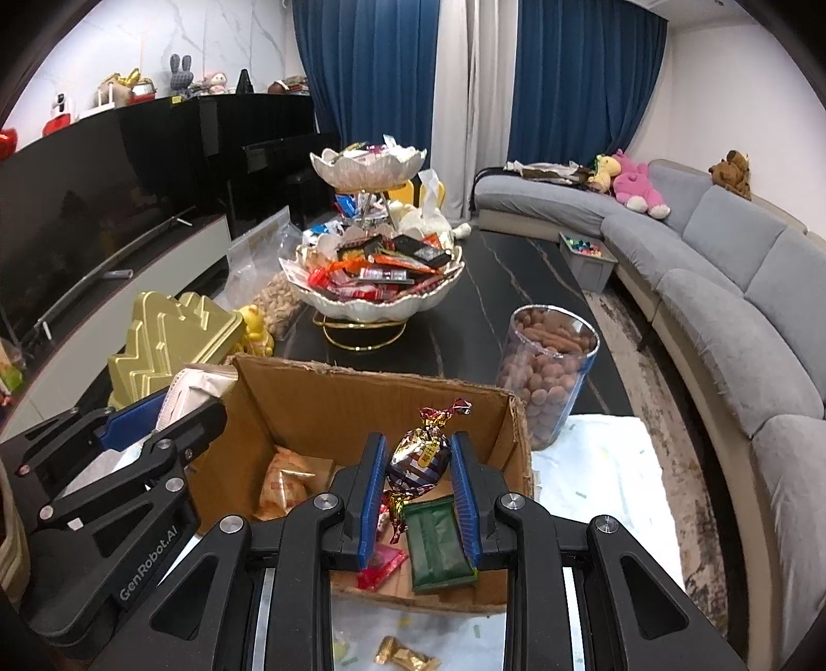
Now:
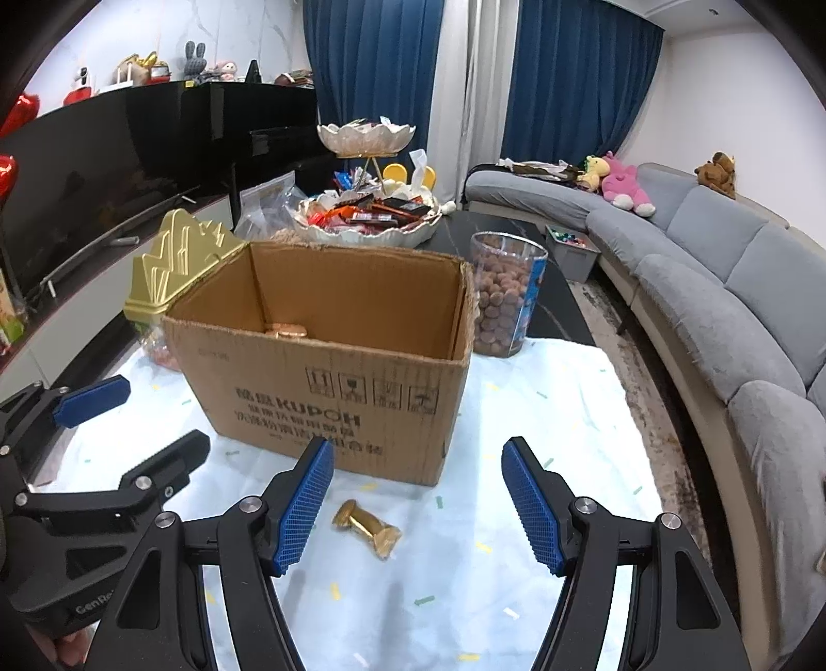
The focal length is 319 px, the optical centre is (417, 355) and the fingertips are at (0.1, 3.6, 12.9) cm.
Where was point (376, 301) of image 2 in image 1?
[402, 428]
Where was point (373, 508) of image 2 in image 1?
[412, 643]
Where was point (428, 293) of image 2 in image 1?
[467, 421]
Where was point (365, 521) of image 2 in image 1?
[406, 657]
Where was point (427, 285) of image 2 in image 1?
[466, 415]
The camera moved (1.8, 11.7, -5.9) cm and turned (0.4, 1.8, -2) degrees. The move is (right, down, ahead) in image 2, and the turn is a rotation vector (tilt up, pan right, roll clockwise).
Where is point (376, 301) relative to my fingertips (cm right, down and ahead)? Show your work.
In image 1: (402, 428)
Lens distortion: small
With the camera's turn undone = (402, 428) rotated by (-0.4, -1.8, 2) degrees = (389, 430)
Disparity in y = 430 − 301 = 129 px
Pixels from centre = 430 − 355 = 75 px
Depth = (focal length × move down − pixels from centre × move ahead) / disparity = (319 × 11.7 − 75 × (-5.9)) / 129 = (3732.3 − (-442.5)) / 129 = 4174.8 / 129 = 32.4 cm
Right of the camera = (x − centre x) × depth / focal length = (376 − 417) × 32.4 / 319 = -4.2 cm
Down from the camera = (y − centre y) × depth / focal length = (301 − 355) × 32.4 / 319 = -5.5 cm
Offset = (right, down, depth) − fingertips = (-4.2, -5.5, 32.4) − (0.1, 3.6, 12.9) = (-4.3, -9.1, 19.5) cm
Would the fingertips close on that exact spot? no
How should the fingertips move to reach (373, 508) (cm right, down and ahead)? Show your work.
In image 1: (412, 643)
Lens distortion: too large to triangulate
Depth by eye ≈ 24.7 cm
Right of the camera ≈ -3.8 cm
Down from the camera ≈ 13.0 cm
Offset = (right, down, depth) − fingertips = (-3.8, 13.0, 24.7) − (0.1, 3.6, 12.9) = (-3.9, 9.4, 11.8) cm
Would the fingertips close on that exact spot? no
